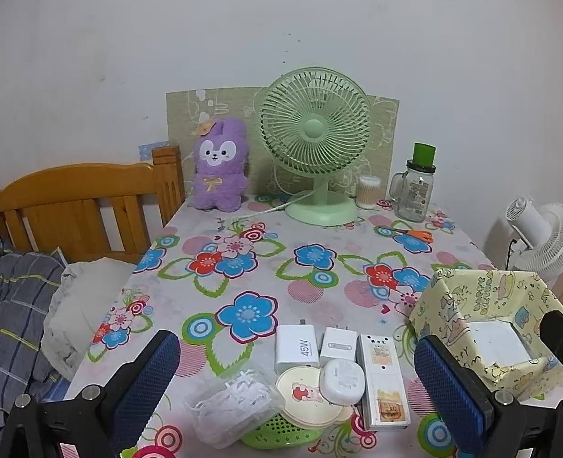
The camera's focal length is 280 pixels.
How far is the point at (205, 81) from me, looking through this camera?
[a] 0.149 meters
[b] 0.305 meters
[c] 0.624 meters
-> c
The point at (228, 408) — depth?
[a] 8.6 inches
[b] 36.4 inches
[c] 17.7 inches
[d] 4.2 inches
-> a
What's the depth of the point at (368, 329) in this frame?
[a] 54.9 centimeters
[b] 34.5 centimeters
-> b
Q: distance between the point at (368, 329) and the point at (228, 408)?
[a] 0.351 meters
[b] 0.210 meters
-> b
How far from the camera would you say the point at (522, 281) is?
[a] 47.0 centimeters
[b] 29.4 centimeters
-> b
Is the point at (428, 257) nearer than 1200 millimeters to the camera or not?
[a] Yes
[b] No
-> a
